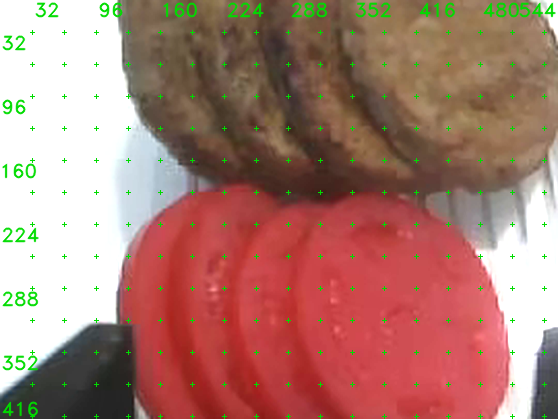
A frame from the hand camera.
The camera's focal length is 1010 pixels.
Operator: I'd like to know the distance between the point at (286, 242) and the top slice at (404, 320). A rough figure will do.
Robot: Around 4 centimeters, point to point.
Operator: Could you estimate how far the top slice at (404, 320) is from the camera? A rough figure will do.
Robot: About 30 centimeters.
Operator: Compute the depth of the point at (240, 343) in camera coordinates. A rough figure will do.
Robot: About 28 centimeters.
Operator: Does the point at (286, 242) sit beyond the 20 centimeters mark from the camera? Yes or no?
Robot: yes
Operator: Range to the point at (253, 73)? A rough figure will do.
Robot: I'd estimate 31 centimeters.
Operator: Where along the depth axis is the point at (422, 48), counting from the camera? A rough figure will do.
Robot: 31 centimeters from the camera.
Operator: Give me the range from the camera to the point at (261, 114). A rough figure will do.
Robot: 31 centimeters from the camera.
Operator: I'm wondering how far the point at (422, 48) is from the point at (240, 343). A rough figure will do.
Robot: They're about 11 centimeters apart.
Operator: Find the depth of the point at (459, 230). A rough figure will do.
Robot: Approximately 34 centimeters.
